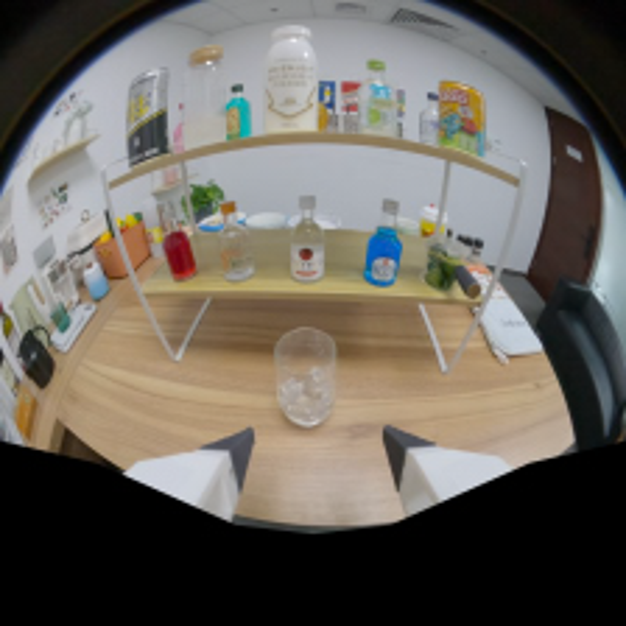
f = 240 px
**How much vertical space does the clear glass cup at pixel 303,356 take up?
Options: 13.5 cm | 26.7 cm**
13.5 cm

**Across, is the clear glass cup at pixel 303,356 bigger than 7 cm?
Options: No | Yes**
No

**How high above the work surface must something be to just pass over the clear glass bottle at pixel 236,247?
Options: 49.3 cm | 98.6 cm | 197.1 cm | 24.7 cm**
24.7 cm

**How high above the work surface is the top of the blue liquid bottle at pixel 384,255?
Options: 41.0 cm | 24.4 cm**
24.4 cm

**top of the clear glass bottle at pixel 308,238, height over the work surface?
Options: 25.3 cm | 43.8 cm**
25.3 cm

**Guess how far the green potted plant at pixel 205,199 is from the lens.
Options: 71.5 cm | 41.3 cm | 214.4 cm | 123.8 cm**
123.8 cm

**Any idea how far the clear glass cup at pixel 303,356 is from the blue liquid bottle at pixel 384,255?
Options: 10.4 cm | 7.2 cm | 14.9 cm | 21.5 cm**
14.9 cm

